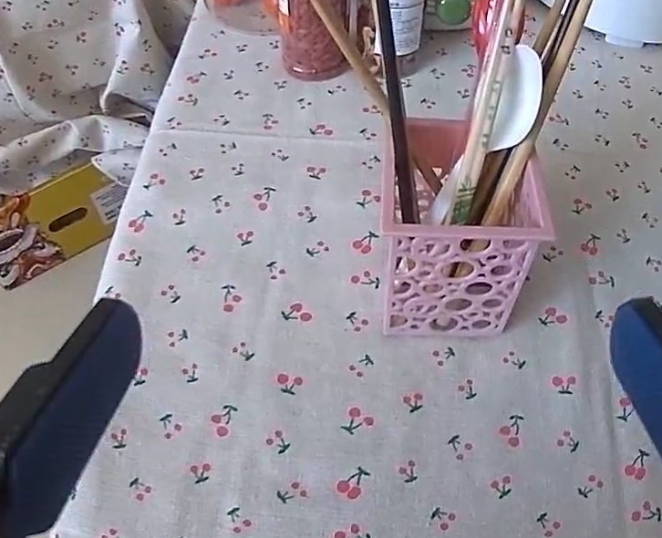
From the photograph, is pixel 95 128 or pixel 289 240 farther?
pixel 95 128

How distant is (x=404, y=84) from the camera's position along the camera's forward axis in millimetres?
439

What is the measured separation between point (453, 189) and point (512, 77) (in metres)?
0.062

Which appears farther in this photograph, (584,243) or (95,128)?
(95,128)

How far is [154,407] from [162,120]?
230 mm

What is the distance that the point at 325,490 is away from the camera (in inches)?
10.57

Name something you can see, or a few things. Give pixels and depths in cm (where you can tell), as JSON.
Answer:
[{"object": "pink perforated utensil holder", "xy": [460, 253], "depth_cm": 24.8}, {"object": "white spoon", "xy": [511, 111], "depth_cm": 23.8}, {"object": "holder stand jars", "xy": [313, 42]}, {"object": "cherry-print tablecloth", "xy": [398, 485], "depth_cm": 26.8}]

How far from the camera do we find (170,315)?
12.83 inches

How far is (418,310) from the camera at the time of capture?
29.5 centimetres

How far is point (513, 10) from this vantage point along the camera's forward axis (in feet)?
0.716

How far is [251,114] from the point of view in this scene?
42.0 centimetres

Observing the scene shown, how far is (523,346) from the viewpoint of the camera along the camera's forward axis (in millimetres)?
309

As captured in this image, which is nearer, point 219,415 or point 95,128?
point 219,415

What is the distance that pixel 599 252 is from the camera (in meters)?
0.343

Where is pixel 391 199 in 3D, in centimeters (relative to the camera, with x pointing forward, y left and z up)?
(24.4, -2.7, 3.1)

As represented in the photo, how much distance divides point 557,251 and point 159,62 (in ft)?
1.556

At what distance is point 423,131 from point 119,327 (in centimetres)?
20.9

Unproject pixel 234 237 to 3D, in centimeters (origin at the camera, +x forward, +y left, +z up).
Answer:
(35.8, 6.2, 1.9)
